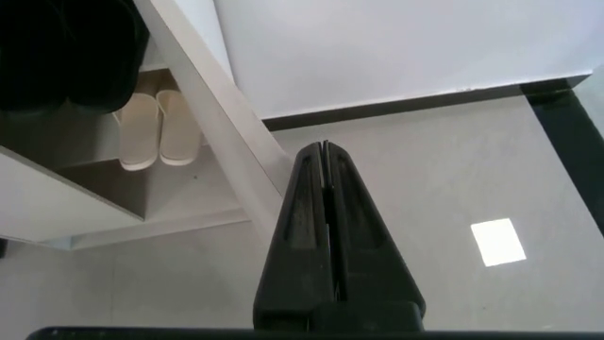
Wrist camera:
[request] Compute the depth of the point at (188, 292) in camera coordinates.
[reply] 82.6 cm.
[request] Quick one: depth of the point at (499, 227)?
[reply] 90.9 cm.
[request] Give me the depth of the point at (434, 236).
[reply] 89.7 cm.
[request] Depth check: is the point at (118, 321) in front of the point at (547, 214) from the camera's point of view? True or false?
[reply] True.
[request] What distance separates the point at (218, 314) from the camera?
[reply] 80.6 cm.
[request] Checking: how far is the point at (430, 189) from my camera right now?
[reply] 93.1 cm.
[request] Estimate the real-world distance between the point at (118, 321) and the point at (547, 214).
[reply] 125.5 cm.
